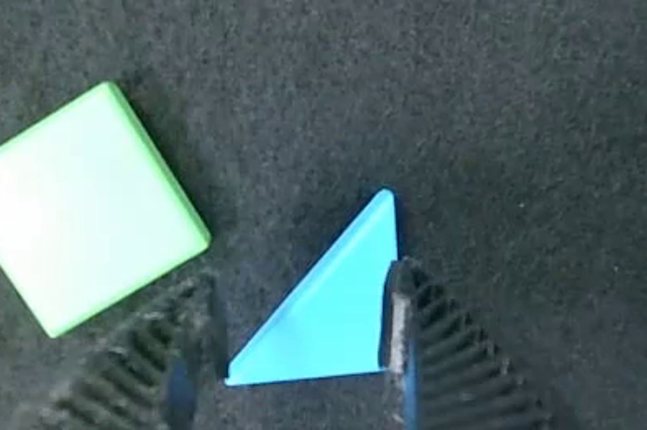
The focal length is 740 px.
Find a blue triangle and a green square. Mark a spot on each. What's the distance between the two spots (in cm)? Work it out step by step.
Blue triangle: at (322, 333), depth ≈ 14.0 cm
Green square: at (82, 214), depth ≈ 13.5 cm
Offset across the image ≈ 4.9 cm
Depth offset = 14.0 − 13.5 = 0.5 cm
Total distance = √(offset across the image² + depth offset²) = √(4.9² + 0.5²) = 4.9 cm
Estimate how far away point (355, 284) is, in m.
0.138
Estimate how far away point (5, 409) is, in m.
0.151
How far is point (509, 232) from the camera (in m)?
0.147
